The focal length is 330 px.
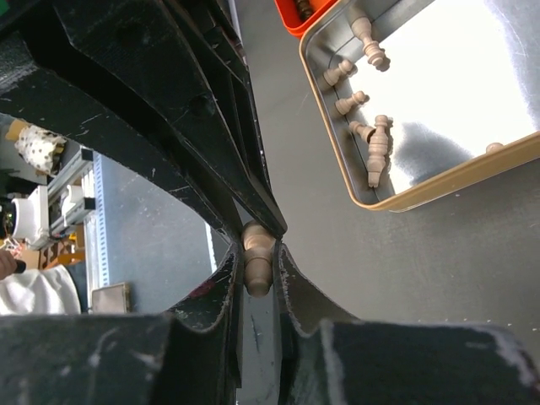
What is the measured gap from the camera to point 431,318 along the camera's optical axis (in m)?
0.27

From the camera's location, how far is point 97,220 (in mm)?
738

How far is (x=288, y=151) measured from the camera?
15.27 inches

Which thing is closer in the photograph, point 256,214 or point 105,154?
point 105,154

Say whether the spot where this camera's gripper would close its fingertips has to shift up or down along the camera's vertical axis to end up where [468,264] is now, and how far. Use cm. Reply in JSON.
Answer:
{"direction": "down", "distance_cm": 2.7}

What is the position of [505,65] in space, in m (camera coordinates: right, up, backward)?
(0.177, 0.105, -0.245)

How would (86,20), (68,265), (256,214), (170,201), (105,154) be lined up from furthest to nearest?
1. (68,265)
2. (170,201)
3. (256,214)
4. (105,154)
5. (86,20)

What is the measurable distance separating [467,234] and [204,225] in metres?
0.33

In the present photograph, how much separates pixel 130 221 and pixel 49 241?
1.641 feet

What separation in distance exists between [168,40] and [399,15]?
0.29 metres

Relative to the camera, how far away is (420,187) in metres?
0.23

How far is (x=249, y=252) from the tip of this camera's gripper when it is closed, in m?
0.02

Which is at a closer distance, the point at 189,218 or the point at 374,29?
the point at 374,29

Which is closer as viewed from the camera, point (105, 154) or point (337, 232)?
point (105, 154)

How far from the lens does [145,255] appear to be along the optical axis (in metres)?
0.58

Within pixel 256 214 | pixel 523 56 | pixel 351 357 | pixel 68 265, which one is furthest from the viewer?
pixel 68 265

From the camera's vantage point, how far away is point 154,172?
0.12 meters

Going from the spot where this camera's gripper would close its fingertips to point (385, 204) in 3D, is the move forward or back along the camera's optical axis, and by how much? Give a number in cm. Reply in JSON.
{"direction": "forward", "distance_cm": 10.4}

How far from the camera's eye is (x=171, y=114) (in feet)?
0.35

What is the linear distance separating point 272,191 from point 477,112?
22.1 cm

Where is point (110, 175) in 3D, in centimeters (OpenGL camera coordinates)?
(-34.3, 6.5, -70.7)

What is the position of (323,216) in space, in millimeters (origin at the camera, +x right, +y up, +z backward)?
(57, -12, -351)

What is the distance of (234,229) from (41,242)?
1.01 metres

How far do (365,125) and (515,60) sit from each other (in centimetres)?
12.2

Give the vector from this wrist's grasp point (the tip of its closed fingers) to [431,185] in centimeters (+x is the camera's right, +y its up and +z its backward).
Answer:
(12.0, 3.5, -8.7)

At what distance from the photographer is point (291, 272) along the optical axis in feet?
0.35

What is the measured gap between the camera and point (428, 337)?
1.30 inches
